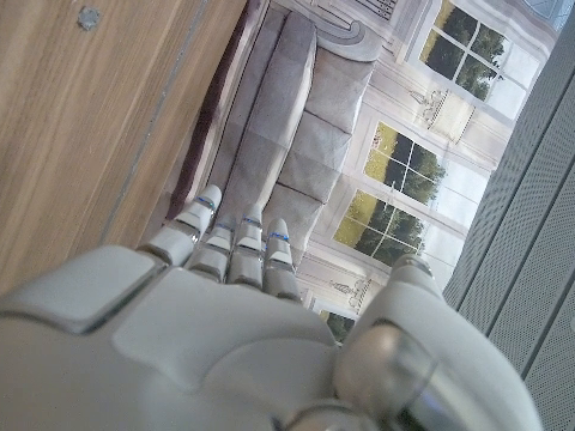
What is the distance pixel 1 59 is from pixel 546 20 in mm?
1233

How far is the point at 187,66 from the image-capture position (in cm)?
46.6

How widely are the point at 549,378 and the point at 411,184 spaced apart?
1.014m

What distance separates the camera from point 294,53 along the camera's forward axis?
0.698 m

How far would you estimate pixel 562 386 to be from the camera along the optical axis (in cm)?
98.8

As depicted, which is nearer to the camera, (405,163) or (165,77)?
(165,77)

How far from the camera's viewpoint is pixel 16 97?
0.182 m

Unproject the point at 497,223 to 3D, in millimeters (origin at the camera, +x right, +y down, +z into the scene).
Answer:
(1204, 43, 1489)

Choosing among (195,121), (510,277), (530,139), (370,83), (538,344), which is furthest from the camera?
(530,139)

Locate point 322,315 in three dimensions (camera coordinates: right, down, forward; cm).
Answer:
(10.6, 27.6, 78.1)

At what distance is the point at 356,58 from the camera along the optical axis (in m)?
0.725

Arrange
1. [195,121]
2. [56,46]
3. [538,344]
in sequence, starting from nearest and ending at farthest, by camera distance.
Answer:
[56,46]
[195,121]
[538,344]

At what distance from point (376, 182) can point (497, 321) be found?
110.1 centimetres

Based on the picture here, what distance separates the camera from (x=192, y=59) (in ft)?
1.550

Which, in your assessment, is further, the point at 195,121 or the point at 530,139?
the point at 530,139

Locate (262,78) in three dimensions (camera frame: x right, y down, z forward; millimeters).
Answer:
(-61, -319, 686)

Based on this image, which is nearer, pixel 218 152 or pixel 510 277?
pixel 218 152

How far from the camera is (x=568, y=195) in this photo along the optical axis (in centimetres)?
125.1

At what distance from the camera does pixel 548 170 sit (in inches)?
54.21

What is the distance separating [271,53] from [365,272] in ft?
2.041

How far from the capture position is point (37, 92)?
197 millimetres

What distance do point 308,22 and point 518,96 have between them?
2.192 feet

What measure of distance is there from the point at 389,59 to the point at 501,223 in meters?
1.253
